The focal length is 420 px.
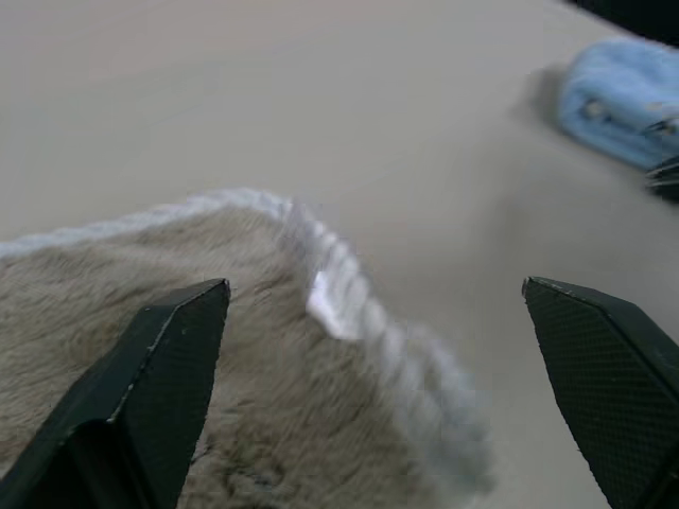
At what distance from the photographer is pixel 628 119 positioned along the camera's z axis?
300 mm

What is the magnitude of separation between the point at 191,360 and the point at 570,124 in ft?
1.117

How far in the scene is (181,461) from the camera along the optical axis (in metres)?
0.071

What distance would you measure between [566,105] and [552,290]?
0.284 m

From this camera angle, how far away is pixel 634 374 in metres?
0.063

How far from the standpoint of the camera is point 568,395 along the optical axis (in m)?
0.082

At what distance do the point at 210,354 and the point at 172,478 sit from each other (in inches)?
1.05

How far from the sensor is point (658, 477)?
2.36 inches

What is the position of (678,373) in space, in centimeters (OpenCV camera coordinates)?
(4.9, 1.7, 6.0)

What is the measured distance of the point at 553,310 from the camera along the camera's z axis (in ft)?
0.296

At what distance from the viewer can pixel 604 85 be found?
0.305 meters

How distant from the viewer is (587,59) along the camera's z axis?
333 millimetres

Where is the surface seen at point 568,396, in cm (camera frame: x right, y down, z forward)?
(4.5, 2.8, 8.2)

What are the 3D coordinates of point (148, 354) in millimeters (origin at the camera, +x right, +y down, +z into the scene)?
(-29, 15, 63)

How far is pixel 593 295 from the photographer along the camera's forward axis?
8.1cm

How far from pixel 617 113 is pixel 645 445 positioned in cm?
31.7
